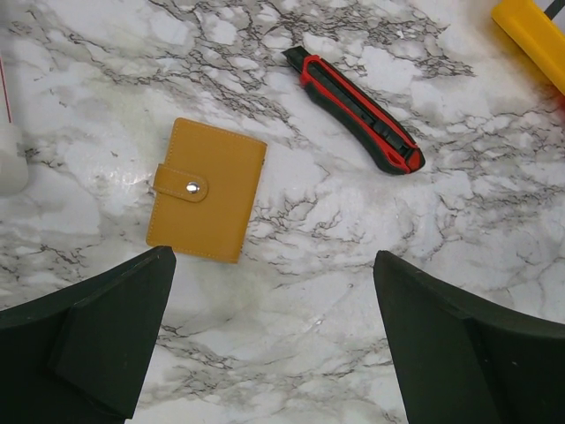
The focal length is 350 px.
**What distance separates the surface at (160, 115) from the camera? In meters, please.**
0.286 meters

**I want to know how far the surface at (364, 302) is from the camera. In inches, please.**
12.8 inches

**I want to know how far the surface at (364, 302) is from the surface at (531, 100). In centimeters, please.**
28.6 centimeters

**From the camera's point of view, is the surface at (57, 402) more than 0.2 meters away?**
no

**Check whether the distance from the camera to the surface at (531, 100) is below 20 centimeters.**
no

